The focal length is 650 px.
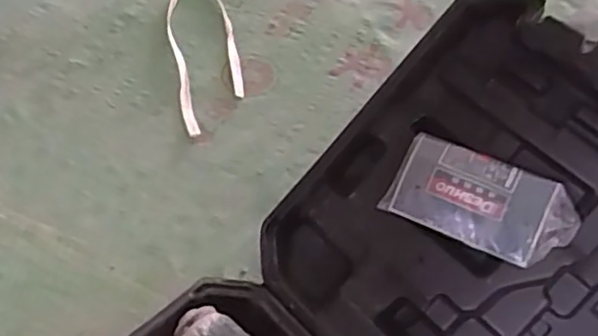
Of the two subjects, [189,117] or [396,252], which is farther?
[189,117]

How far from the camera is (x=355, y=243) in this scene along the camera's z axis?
0.57m

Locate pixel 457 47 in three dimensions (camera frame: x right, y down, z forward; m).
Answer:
(0.134, -0.102, 0.562)

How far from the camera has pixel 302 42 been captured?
2.715ft

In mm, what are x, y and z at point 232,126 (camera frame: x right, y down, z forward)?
(-75, -47, 739)

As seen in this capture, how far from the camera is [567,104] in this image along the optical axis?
55.4 cm

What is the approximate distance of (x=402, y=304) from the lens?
0.57 metres

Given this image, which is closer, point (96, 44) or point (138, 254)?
point (138, 254)

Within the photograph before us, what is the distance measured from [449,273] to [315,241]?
0.395 ft

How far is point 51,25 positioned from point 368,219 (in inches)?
19.83

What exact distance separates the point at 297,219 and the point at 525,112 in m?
0.21

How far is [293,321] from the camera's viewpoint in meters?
0.55

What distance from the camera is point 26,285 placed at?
0.62 metres

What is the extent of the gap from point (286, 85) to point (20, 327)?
0.40m

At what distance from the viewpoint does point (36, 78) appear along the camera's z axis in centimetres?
76.7

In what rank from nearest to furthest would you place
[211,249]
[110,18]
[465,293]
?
1. [465,293]
2. [211,249]
3. [110,18]

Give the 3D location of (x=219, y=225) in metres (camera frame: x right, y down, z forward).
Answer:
(-0.082, 0.059, 0.670)

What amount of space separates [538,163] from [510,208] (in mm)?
59

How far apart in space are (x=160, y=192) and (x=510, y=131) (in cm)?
34.9

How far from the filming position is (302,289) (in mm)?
592

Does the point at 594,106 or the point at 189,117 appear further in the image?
the point at 189,117

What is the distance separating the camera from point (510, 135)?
22.18 inches

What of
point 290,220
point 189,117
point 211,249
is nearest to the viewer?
point 290,220
